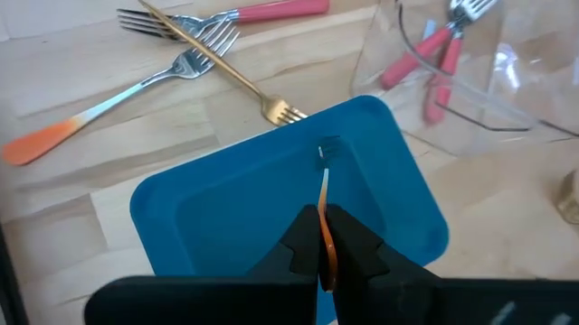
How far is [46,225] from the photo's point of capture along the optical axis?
0.703 ft

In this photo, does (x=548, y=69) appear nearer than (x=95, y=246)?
No

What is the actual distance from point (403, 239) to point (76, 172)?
268mm

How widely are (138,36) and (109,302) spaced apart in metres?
0.278

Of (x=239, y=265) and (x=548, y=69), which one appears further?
(x=548, y=69)

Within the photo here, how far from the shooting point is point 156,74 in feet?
0.821

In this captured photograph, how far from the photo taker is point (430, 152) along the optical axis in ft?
0.971

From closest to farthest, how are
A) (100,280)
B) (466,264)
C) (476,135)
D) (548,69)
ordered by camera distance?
(100,280) < (466,264) < (476,135) < (548,69)

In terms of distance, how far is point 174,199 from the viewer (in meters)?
0.230

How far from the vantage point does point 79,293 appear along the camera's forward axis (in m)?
0.210

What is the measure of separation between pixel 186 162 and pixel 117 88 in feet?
0.279

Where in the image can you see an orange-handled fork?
(323, 195)

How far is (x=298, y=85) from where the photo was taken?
0.914ft

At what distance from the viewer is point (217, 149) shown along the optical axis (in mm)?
251

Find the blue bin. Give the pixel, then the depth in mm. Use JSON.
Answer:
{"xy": [225, 208], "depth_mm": 241}

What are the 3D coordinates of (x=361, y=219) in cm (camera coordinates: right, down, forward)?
(6.2, 4.9, 26.4)

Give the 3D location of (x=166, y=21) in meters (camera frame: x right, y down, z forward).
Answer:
(-0.112, -0.128, 0.257)

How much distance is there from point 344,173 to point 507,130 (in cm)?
20.5

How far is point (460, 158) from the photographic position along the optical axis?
0.993 feet
